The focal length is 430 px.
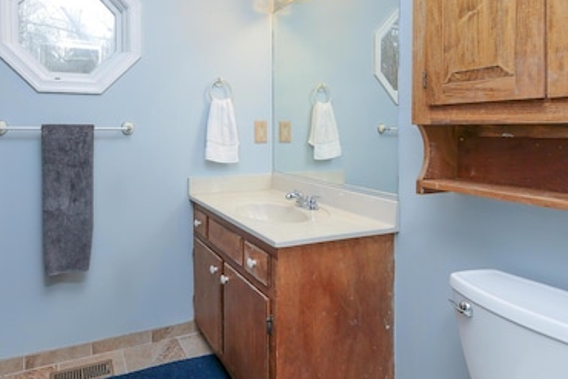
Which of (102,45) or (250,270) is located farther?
(102,45)

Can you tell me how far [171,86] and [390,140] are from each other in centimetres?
118

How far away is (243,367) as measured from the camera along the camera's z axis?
1684mm

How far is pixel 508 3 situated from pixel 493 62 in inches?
5.0

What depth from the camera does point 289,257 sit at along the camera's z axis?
1.40 meters

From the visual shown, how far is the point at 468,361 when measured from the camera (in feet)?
3.78

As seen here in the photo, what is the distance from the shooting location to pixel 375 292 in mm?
1584

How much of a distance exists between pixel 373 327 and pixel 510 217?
2.06 ft

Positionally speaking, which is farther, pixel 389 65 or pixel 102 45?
pixel 102 45

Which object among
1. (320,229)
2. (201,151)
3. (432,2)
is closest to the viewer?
(432,2)

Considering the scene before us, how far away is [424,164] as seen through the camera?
1.32m

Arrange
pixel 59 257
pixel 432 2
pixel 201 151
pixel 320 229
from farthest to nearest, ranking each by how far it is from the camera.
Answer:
pixel 201 151 > pixel 59 257 > pixel 320 229 > pixel 432 2

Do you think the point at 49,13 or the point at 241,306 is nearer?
the point at 241,306

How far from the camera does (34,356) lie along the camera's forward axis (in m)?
1.99

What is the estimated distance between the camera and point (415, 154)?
60.3 inches

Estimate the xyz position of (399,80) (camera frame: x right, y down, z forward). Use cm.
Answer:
(42, -40, 160)

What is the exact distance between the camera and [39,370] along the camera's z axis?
1.98 meters

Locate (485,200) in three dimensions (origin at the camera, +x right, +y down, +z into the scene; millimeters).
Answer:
(600, 33, 1319)

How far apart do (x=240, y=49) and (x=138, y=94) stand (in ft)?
2.01

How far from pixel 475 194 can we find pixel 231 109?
1474 mm

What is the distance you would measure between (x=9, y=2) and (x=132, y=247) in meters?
1.26

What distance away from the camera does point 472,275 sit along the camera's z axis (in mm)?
1174

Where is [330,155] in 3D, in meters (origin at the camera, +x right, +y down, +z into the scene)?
(0.21, -0.16, 2.03)
